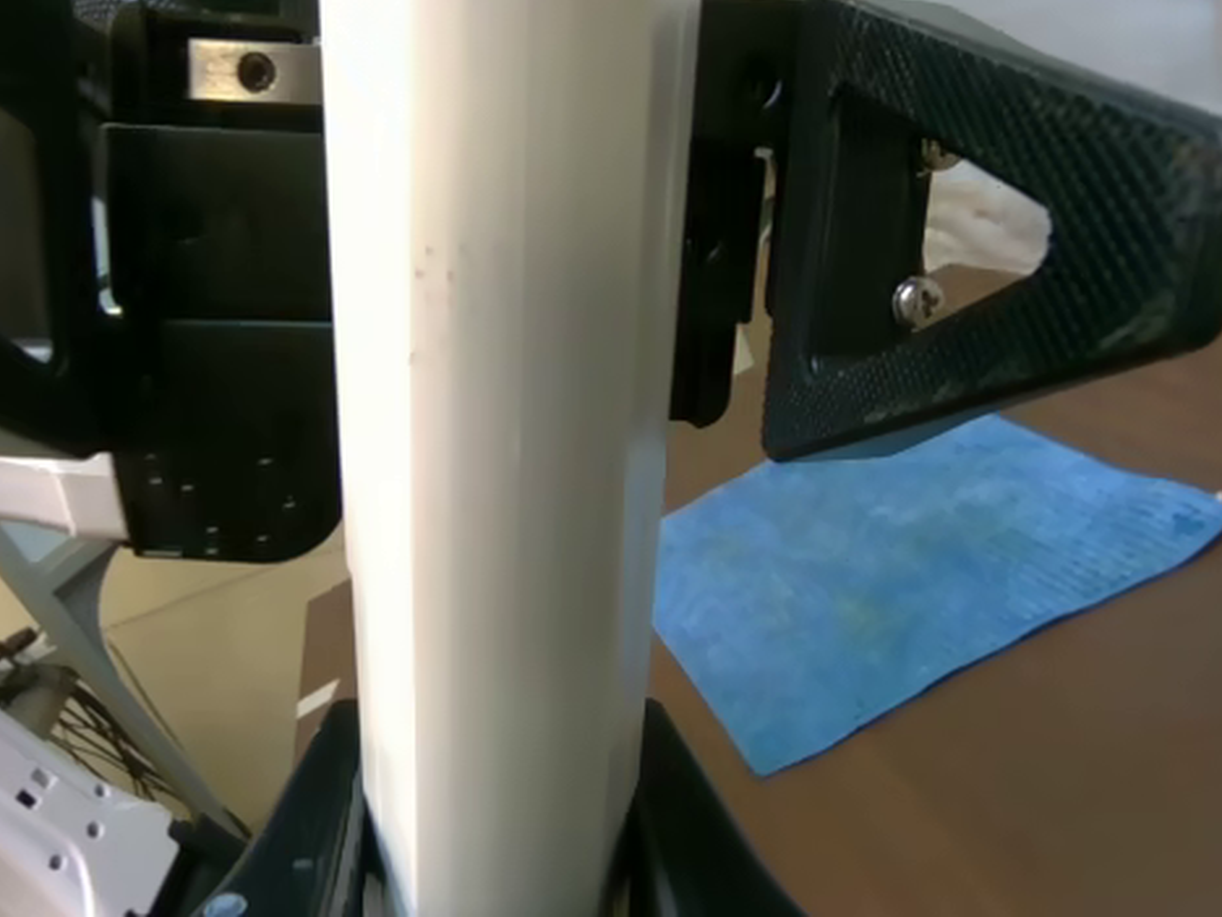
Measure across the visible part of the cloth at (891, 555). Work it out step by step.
Actual span ~ 30.2 cm
Edge pixels: (681, 665), (1084, 455)
Span in pixels = sqrt((1084 - 681)**2 + (665 - 455)**2) = 454 px
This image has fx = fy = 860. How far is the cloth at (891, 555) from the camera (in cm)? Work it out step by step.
Distance = focal length * actual span / span in pixels = 860 * 30.2 / 454 = 57.2 cm
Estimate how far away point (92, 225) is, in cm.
11.9
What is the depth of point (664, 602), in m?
0.646
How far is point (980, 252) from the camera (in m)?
0.870
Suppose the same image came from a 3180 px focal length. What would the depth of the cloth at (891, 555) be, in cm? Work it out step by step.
Distance = focal length * actual span / span in pixels = 3180 * 30.2 / 454 = 211.5 cm
